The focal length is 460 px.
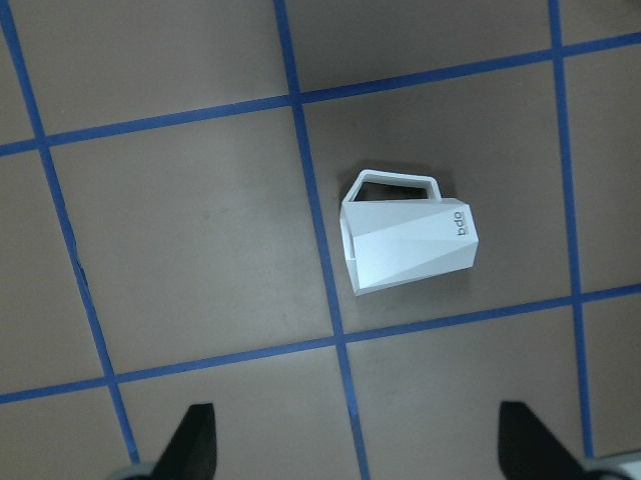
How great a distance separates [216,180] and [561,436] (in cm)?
45.2

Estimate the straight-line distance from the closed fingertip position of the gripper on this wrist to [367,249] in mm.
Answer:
217

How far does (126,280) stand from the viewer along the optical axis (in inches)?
17.66

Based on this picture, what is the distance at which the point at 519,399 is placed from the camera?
0.489 meters

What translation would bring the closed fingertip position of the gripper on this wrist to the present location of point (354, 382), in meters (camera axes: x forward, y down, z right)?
(0.318, 0.090, 0.018)

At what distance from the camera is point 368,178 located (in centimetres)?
42.3

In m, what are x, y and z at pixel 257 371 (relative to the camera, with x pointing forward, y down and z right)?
(0.472, 0.135, -0.068)

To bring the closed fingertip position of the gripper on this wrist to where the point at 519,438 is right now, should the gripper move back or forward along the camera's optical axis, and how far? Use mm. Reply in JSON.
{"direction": "back", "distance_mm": 31}

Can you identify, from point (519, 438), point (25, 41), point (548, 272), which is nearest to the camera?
point (519, 438)

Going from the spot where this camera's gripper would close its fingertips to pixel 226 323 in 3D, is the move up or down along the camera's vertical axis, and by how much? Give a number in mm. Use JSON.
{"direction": "down", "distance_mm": 25}

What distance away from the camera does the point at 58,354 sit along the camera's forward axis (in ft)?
1.515

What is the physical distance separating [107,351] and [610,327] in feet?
1.676

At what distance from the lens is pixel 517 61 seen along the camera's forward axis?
41.8 cm

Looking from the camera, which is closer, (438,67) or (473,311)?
(438,67)

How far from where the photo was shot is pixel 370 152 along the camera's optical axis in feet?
1.411

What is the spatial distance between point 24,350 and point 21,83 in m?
0.257

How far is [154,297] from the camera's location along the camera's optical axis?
0.453 m

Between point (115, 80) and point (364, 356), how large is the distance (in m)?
0.351

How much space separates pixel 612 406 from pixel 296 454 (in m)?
0.341

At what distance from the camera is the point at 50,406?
0.473 metres

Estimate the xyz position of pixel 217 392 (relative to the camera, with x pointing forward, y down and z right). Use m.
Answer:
(0.476, 0.158, -0.110)

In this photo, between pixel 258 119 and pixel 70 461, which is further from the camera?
pixel 70 461

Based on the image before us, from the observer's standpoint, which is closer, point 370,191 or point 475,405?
point 370,191

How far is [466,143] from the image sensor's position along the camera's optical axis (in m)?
0.432

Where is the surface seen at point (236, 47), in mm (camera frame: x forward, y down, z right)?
(409, -170, -78)

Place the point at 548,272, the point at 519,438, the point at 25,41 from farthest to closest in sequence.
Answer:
1. the point at 548,272
2. the point at 25,41
3. the point at 519,438

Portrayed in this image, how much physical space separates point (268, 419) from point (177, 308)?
0.151 m
